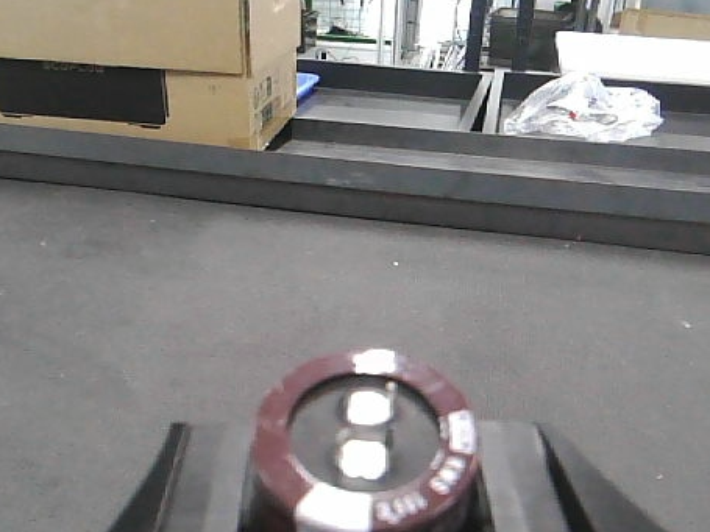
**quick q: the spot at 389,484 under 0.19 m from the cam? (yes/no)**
yes

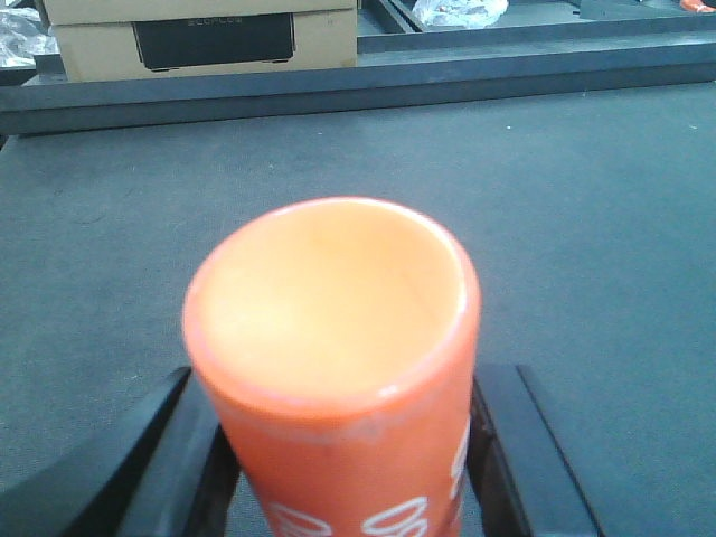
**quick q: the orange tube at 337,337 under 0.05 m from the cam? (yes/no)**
no

